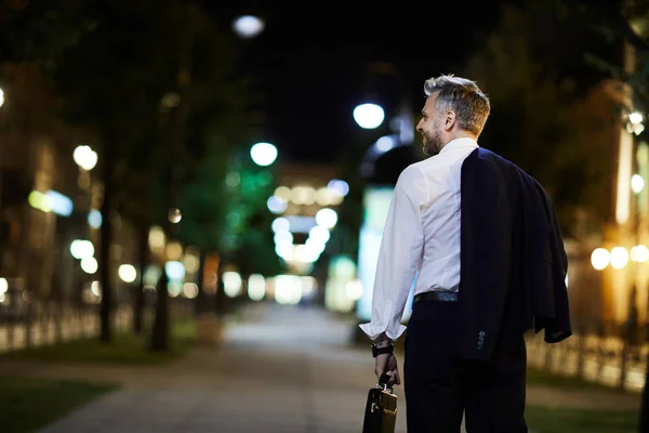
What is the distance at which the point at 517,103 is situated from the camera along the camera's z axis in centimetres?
3241

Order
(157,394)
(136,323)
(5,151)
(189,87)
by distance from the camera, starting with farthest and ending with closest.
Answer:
(5,151) > (136,323) > (189,87) > (157,394)

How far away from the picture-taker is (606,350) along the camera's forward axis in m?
20.1

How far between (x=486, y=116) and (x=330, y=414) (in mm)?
7902

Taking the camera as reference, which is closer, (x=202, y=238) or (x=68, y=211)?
(x=202, y=238)

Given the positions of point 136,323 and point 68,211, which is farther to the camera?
point 68,211

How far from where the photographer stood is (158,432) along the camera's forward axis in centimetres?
1009

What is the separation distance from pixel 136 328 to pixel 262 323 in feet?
67.1

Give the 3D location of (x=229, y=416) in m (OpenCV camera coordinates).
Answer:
(-0.89, 1.88, 11.61)

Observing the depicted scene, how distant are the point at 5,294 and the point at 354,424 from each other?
2370cm

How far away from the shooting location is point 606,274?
38.0 metres

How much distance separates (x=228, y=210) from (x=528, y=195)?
35007 mm

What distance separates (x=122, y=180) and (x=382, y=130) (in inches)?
671

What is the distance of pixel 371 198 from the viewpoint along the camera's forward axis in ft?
98.0

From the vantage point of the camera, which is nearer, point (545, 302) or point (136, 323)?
point (545, 302)

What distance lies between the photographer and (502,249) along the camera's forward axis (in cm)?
442

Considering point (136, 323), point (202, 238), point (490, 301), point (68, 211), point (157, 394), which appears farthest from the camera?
point (68, 211)

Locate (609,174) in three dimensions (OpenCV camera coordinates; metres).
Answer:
(8.82, -1.29, 38.16)

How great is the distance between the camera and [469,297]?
4.36 meters

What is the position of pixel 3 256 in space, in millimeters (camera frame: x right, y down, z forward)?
(-13945, 1717, 53625)

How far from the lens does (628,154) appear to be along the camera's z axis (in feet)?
122

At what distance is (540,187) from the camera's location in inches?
187

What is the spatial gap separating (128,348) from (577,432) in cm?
1434
